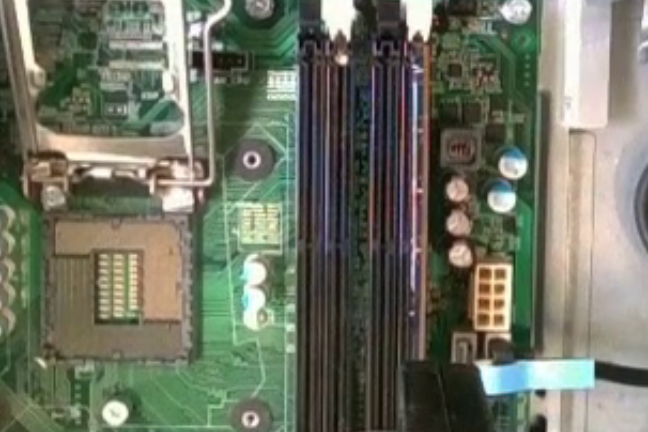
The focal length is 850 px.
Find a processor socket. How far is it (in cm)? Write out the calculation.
Pixel: (120, 276)
Edge pixels: (45, 286), (191, 290)
Apparent span = sqrt((191 - 45)^2 + (290 - 286)^2) = 146 px
Real span ≈ 4.0 cm
Depth = focal length * real span / apparent span = 850 * 4.0 / 146 = 23.3 cm
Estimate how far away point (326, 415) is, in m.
0.237
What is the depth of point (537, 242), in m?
0.251
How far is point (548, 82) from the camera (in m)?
0.247
